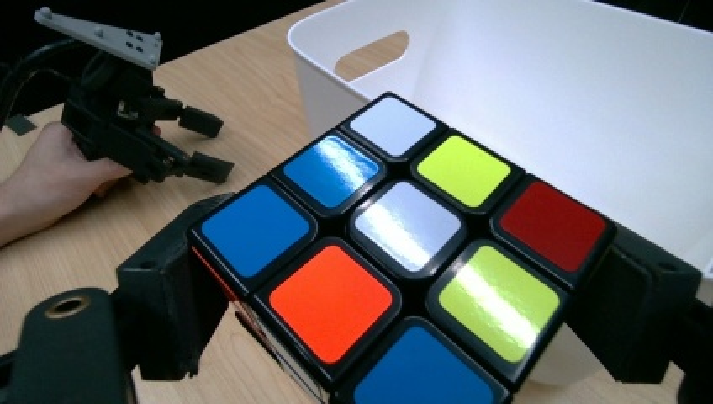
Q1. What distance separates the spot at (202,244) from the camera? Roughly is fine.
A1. It's roughly 7 centimetres from the lens.

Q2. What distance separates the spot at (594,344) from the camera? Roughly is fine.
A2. It's roughly 8 centimetres from the lens.

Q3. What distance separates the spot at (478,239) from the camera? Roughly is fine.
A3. It's roughly 7 centimetres from the lens.

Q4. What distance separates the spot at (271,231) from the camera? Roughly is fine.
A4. It's roughly 7 centimetres from the lens.

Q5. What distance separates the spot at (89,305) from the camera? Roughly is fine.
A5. It's roughly 6 centimetres from the lens.

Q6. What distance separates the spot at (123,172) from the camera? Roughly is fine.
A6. It's roughly 31 centimetres from the lens.

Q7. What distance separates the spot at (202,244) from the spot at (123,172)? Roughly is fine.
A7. Around 29 centimetres, point to point.

